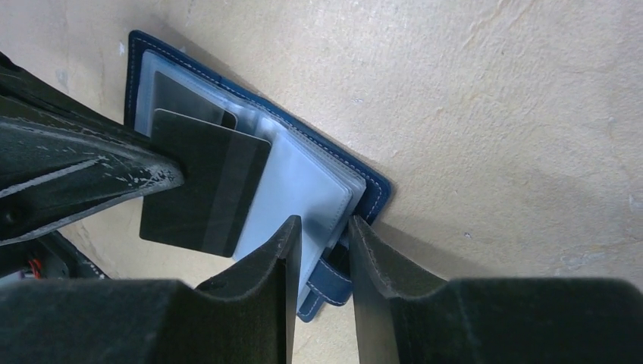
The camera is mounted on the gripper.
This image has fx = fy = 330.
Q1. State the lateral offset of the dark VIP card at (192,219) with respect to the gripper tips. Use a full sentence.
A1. The TCP must translate sideways to align with the dark VIP card at (192,219), by 7.2 centimetres to the left.

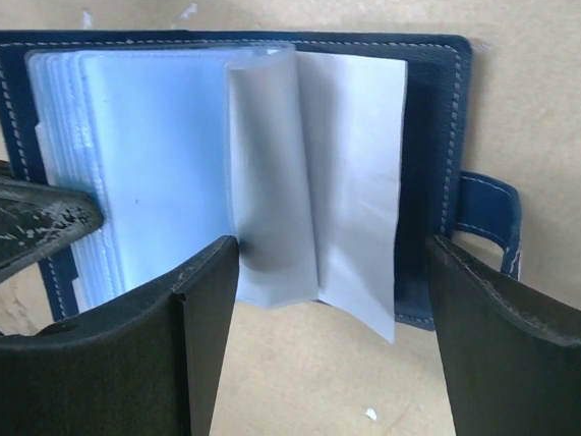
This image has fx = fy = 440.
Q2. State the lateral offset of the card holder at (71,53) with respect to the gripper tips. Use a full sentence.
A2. The TCP must translate sideways to align with the card holder at (71,53), by 7.4 centimetres to the left.

